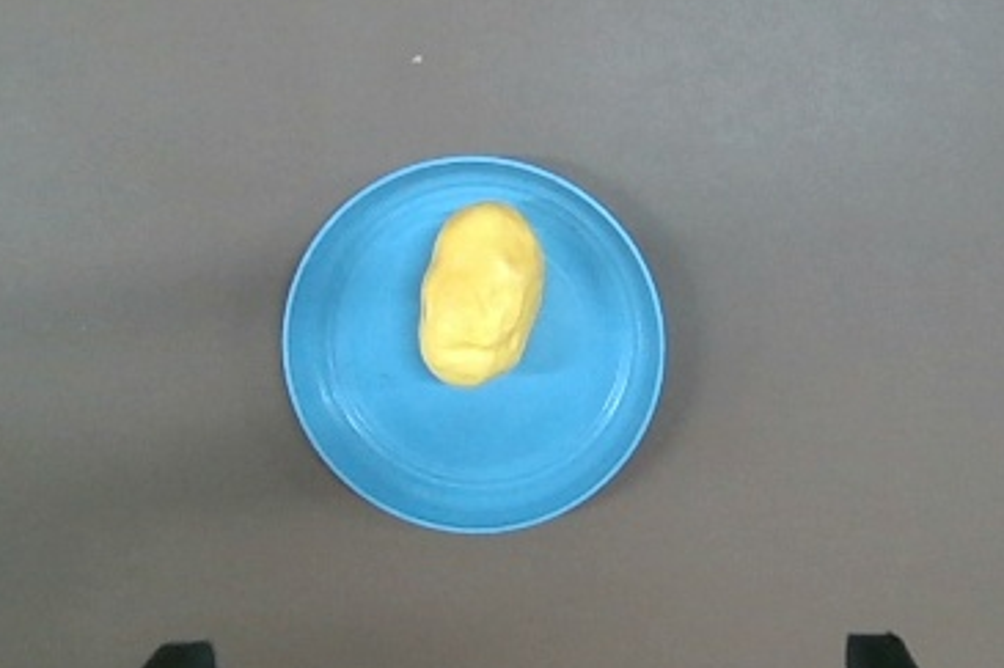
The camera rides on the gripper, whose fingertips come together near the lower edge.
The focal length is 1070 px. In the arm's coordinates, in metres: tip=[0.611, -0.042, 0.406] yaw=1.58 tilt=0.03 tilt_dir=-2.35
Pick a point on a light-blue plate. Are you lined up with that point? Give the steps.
Light-blue plate: at (490, 457)
Where the gripper would land: (592, 309)
Offset right in the picture ≈ -0.056 m
Offset up in the picture ≈ -0.079 m
Picture right, in the arm's axes = (cos(yaw), sin(yaw)) = (cos(1.58), sin(1.58)) = (-0.009, 1.000)
Picture up, in the arm's axes = (-sin(yaw), cos(yaw)) = (-1.000, -0.009)
Move = offset right · picture right + offset up · picture up = -0.056 · (-0.009, 1.000) + (-0.079) · (-1.000, -0.009) = (0.080, -0.055) m
Goal = tip + move = (0.611, -0.042) + (0.080, -0.055) = (0.691, -0.097) m
Length of the move = √(0.080² + (-0.055)²) = 0.097 m
Lined up (within 0.02 m)? 0.097 ≥ 0.02, so no
